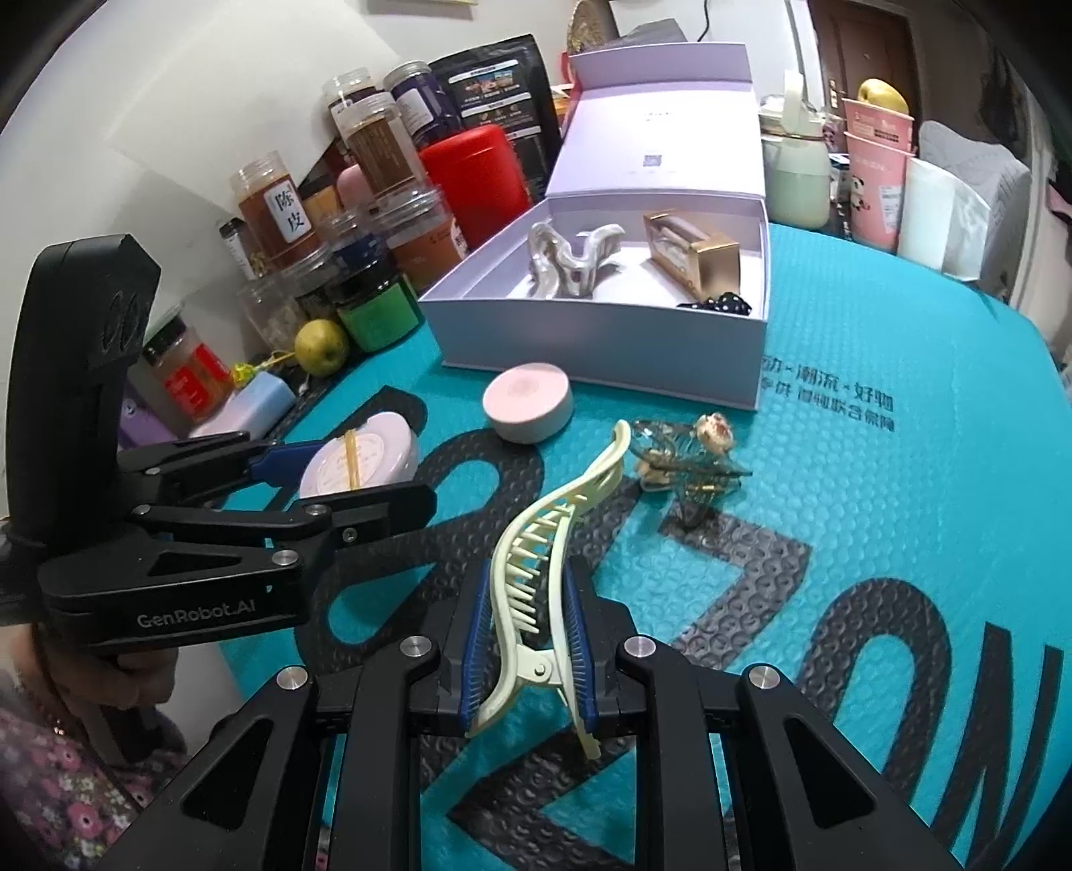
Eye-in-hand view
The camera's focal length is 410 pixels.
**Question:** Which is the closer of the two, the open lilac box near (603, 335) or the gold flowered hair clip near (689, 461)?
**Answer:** the gold flowered hair clip

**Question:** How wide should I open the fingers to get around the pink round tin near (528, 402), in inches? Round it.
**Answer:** about 2 in

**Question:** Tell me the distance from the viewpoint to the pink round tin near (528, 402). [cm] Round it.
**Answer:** about 22 cm

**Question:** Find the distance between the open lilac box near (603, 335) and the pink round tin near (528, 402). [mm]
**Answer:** about 56 mm

